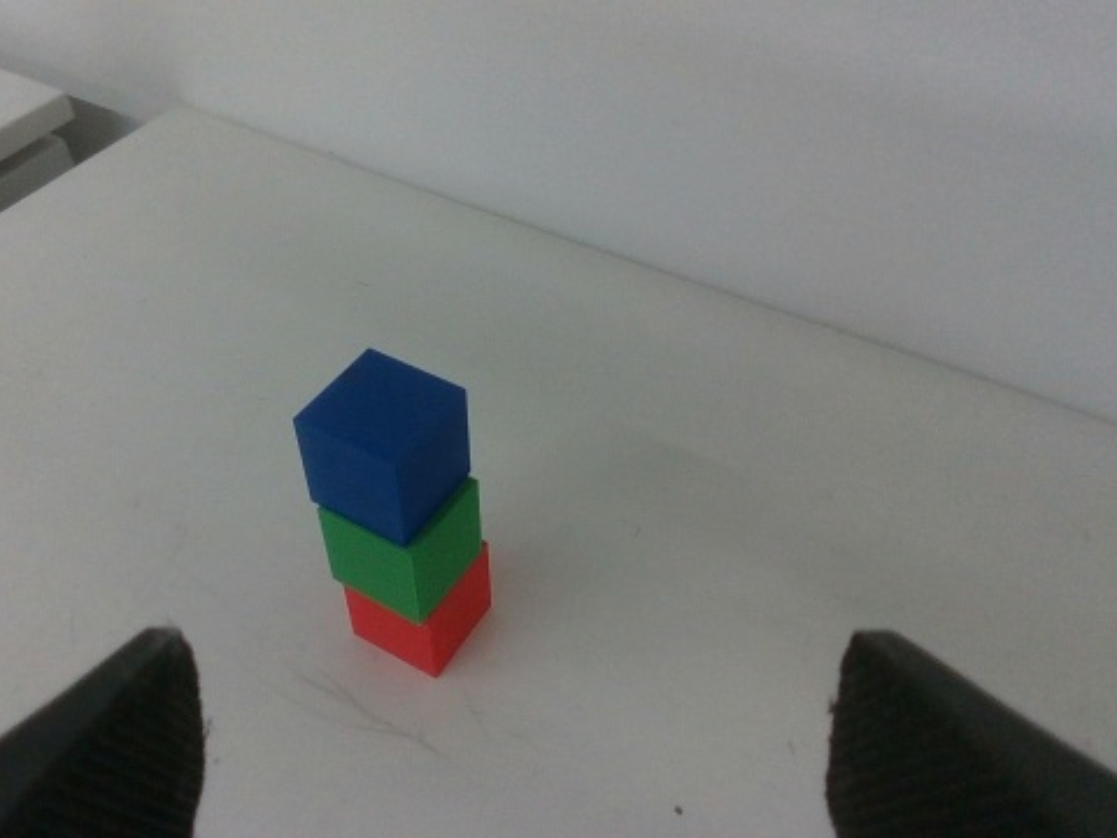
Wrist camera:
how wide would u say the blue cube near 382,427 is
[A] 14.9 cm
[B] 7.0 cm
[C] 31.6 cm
B
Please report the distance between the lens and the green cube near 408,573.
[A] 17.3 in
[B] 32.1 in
A
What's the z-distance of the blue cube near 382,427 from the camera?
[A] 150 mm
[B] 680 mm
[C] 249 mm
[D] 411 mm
D
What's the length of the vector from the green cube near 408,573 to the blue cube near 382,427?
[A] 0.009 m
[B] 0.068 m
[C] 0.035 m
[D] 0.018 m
B
